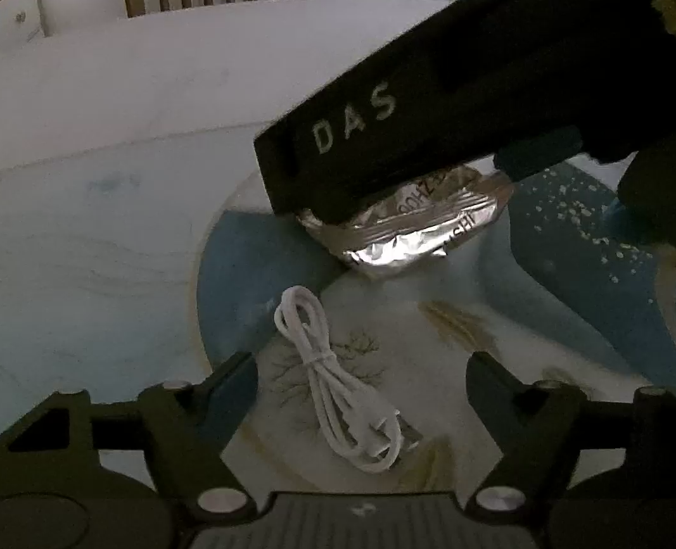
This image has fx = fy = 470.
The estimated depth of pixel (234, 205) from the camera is 24 cm.
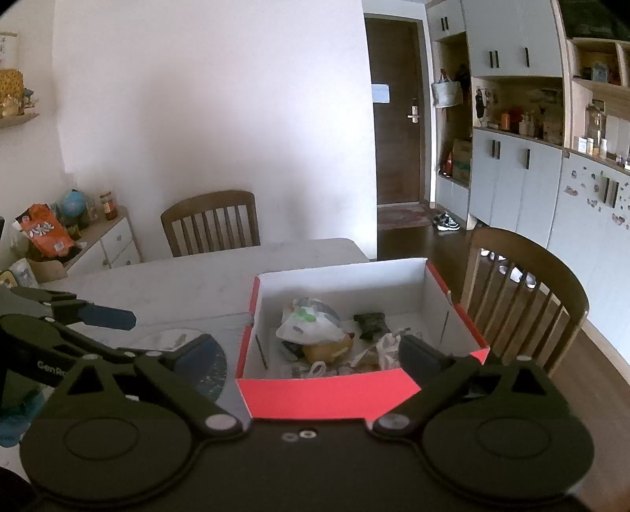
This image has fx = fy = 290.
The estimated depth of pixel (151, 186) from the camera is 128 cm.
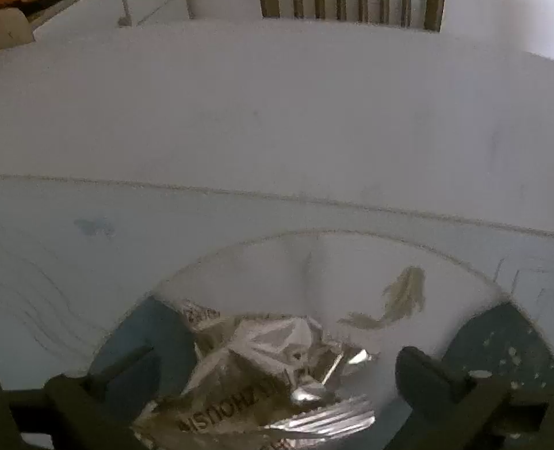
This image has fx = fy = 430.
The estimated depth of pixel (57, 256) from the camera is 25 cm.
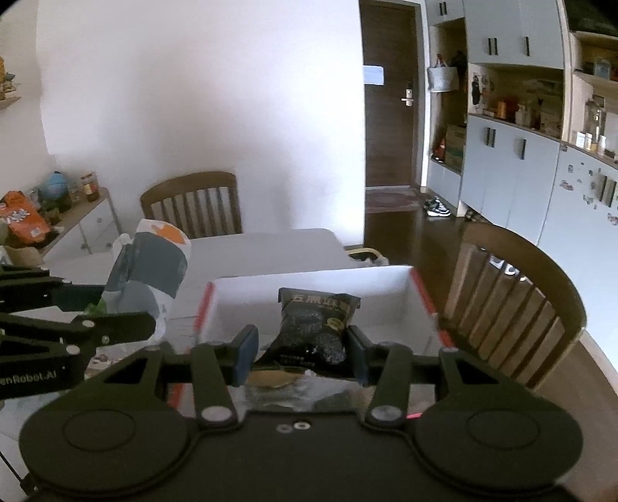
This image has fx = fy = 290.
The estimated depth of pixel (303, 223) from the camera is 145 cm.
